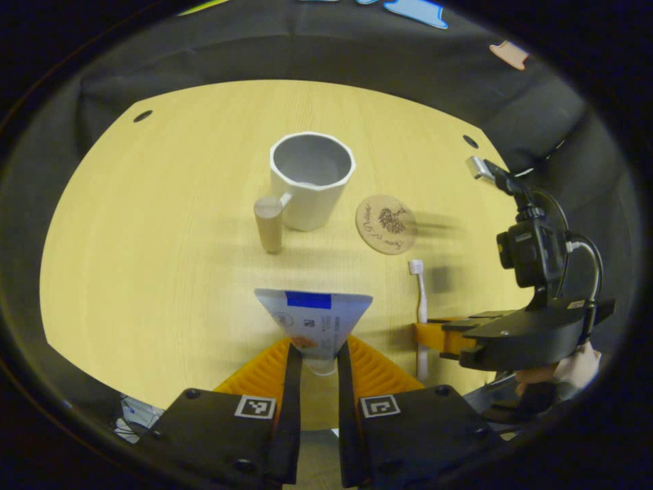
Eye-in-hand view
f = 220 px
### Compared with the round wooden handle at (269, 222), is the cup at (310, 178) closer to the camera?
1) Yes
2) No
2) No

